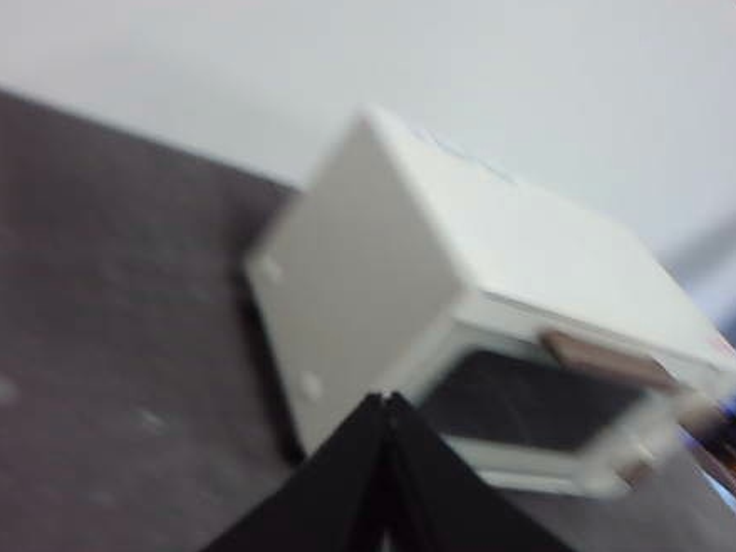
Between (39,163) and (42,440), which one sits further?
(39,163)

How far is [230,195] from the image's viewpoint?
81.3 centimetres

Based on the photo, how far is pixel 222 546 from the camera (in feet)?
0.276

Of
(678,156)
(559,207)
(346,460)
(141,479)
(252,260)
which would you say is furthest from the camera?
(678,156)

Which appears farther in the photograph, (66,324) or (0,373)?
(66,324)

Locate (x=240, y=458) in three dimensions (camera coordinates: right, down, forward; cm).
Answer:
(-8.7, 12.5, 52.7)

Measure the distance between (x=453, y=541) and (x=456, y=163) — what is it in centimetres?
52.8

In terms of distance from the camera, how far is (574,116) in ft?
3.192

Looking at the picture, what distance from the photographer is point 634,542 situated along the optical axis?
73.4cm

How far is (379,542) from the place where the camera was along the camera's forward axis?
11.5 centimetres

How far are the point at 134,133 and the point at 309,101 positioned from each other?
0.182m

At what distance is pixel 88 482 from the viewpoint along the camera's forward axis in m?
0.443

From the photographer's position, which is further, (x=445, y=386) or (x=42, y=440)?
(x=445, y=386)

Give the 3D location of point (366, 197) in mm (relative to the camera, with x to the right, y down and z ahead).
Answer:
(-1, -55, 533)

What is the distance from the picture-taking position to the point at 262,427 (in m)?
0.563

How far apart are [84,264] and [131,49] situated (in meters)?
0.227

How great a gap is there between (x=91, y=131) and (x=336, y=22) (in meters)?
0.263

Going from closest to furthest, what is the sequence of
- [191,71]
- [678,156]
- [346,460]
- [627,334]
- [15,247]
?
[346,460] → [627,334] → [15,247] → [191,71] → [678,156]

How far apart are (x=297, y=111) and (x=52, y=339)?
39.6cm

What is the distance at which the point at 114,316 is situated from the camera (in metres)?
0.564

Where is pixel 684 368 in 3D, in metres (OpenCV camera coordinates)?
(0.240, 0.070, 0.575)

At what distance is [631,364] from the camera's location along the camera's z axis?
0.516 metres

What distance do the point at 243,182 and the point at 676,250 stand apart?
77.6cm
